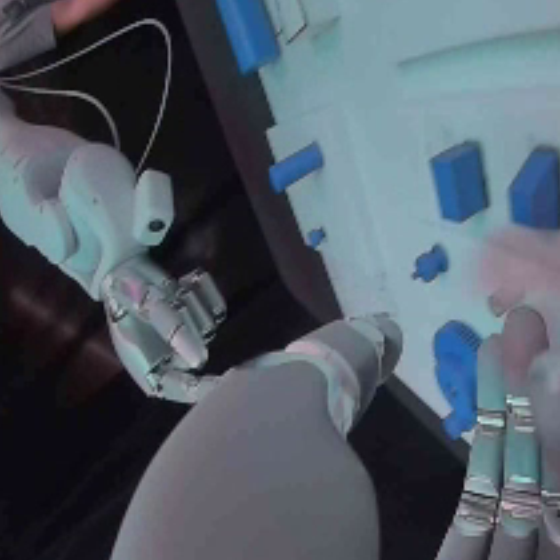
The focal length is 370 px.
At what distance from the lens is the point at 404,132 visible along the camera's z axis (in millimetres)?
184

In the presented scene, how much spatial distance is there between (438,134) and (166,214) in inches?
11.90

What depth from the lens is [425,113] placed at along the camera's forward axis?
156 mm

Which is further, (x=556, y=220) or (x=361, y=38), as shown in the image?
(x=361, y=38)

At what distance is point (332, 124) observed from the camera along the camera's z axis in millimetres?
249

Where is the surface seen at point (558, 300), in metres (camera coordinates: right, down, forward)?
(0.111, 0.000, 0.119)

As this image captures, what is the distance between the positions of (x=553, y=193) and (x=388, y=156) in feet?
0.395

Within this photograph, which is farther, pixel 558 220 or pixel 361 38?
pixel 361 38

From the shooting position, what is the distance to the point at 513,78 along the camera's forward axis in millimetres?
109

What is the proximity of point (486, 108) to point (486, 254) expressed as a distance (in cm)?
6.3

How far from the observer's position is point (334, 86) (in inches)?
9.39

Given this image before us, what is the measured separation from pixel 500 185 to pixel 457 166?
0.018m

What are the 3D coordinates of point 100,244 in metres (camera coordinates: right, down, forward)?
(-0.191, -0.038, 0.380)

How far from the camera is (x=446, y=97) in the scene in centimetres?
14.1

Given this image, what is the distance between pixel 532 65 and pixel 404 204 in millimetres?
117

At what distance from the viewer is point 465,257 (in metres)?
0.175

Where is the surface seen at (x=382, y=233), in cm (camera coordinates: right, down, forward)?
(7.1, -2.8, 25.6)

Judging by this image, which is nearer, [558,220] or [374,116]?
[558,220]

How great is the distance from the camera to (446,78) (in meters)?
0.141

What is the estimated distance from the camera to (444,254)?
19.2 cm

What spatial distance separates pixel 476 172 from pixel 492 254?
41 millimetres
